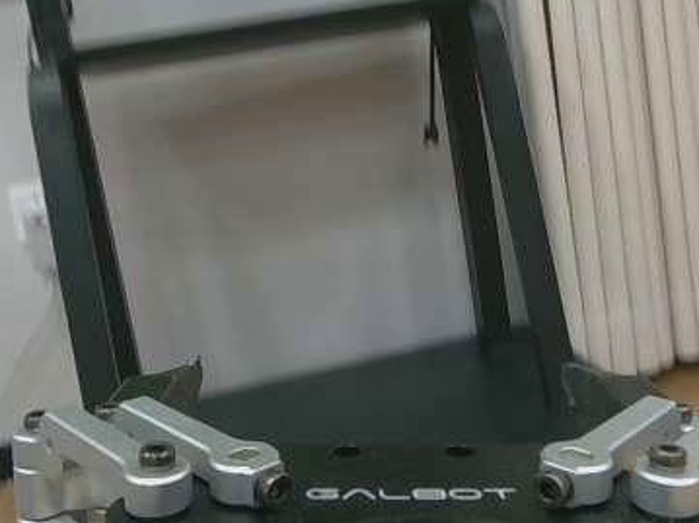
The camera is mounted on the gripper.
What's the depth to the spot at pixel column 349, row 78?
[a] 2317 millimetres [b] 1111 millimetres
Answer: [b] 1111 millimetres
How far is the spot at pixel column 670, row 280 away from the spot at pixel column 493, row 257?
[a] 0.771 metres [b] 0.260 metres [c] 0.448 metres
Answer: [b] 0.260 metres
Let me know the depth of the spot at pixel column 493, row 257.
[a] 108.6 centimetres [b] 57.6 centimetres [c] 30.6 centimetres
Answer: [a] 108.6 centimetres
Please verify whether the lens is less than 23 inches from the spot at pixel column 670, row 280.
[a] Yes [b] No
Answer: [b] No
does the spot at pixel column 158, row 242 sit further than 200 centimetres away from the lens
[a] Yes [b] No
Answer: [b] No
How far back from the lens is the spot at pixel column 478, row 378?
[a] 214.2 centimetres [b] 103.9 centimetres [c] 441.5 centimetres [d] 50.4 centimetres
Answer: [b] 103.9 centimetres
